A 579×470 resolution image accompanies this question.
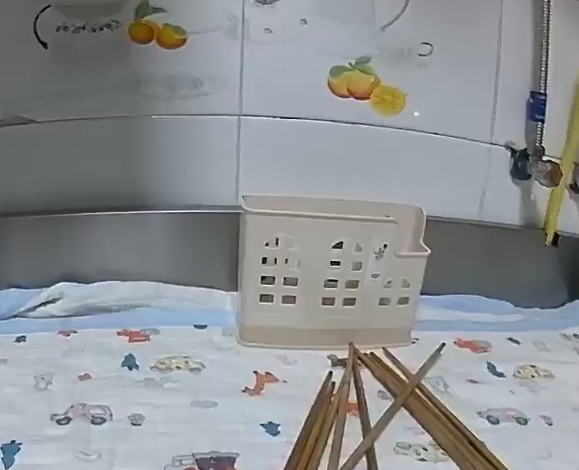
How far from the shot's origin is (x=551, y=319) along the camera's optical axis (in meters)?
0.660

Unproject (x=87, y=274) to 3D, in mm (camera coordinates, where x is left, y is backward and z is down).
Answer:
(233, -558, 40)

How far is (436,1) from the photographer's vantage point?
0.579 metres

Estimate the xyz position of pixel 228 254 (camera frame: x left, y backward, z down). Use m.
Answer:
(0.070, -0.588, 0.023)

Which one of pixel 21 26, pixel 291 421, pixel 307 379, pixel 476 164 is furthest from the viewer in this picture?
pixel 476 164

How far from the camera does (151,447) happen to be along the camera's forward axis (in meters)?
0.343

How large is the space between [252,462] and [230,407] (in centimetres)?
7.0

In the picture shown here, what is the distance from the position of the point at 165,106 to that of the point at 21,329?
295mm

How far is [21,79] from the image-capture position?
1.663ft

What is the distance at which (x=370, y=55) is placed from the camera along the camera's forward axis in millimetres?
584

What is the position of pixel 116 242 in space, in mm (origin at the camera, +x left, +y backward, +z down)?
(194, -556, 4)

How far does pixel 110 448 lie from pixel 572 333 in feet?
2.002

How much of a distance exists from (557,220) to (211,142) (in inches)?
20.16

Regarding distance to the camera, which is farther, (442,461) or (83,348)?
(83,348)

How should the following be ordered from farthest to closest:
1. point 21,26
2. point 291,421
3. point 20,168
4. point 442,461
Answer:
point 20,168, point 21,26, point 291,421, point 442,461

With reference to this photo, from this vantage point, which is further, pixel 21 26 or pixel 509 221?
pixel 509 221

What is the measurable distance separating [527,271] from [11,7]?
0.748 meters

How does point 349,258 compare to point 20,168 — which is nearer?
point 349,258

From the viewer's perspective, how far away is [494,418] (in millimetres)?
421

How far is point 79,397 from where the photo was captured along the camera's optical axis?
0.390 meters

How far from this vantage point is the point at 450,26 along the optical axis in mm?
592

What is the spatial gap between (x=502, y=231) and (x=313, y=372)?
360 millimetres

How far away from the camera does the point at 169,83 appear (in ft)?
1.800
